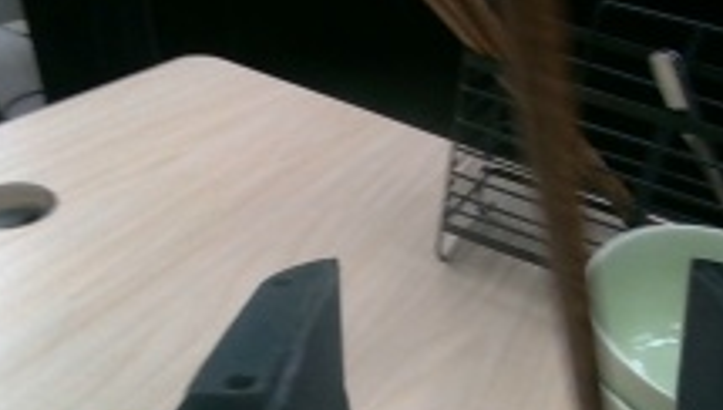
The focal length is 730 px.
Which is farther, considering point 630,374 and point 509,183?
point 509,183

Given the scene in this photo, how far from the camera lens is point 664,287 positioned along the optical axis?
31.9 centimetres

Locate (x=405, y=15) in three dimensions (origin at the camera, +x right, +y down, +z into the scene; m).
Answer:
(0.078, -0.319, 1.263)

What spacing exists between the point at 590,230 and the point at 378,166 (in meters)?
0.15

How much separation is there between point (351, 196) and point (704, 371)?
1.312ft

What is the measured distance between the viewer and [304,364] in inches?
3.06

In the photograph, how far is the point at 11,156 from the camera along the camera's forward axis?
492 mm

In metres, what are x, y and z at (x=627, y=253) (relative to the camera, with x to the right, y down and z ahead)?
(0.117, 0.021, 0.308)

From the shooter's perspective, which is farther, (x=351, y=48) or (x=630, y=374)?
(x=351, y=48)

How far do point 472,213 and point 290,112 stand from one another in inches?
7.25

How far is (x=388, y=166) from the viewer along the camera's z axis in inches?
20.43

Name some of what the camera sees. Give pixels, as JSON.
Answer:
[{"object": "stick", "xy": [556, 220]}]

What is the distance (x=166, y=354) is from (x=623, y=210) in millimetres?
264

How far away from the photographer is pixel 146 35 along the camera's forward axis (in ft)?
5.18

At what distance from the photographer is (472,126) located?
394 millimetres

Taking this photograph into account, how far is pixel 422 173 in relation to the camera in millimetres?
517

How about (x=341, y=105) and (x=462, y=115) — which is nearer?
(x=462, y=115)

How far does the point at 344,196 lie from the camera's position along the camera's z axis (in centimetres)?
48.3
